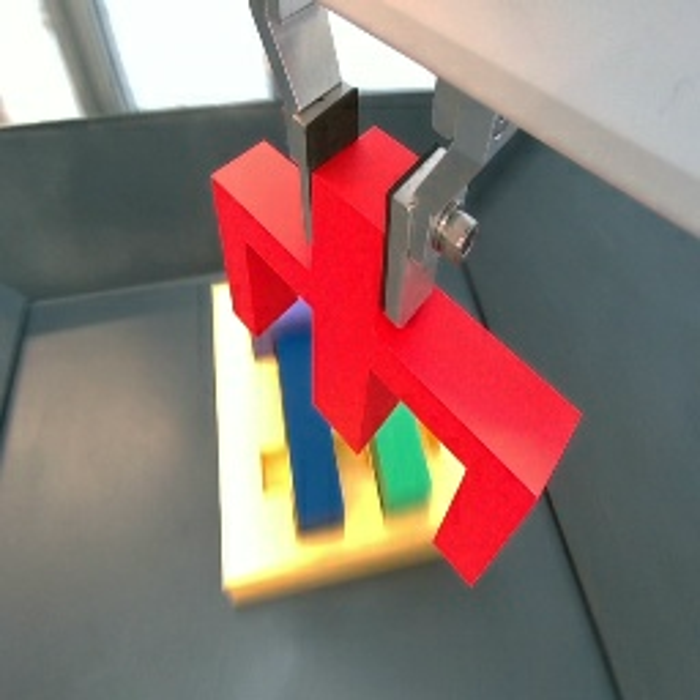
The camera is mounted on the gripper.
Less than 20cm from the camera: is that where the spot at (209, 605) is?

No

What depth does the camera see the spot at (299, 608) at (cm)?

Roughly 37cm

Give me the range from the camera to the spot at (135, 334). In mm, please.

Roughly 487mm

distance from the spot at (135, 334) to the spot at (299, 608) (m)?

Roughly 0.29m

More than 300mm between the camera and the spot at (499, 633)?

Yes

